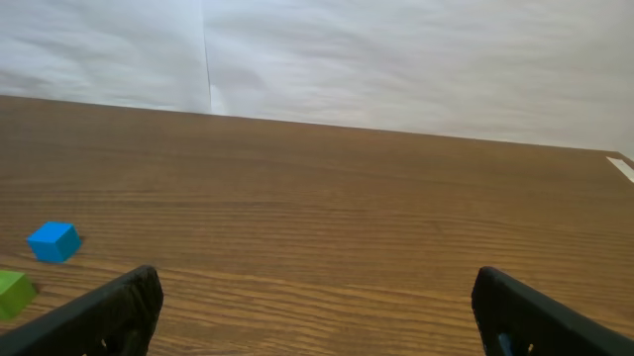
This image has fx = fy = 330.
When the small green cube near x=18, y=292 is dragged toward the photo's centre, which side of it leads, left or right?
Right.
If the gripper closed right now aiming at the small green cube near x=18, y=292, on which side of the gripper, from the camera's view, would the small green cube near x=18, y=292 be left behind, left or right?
Left.
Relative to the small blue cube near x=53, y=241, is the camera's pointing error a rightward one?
Yes.
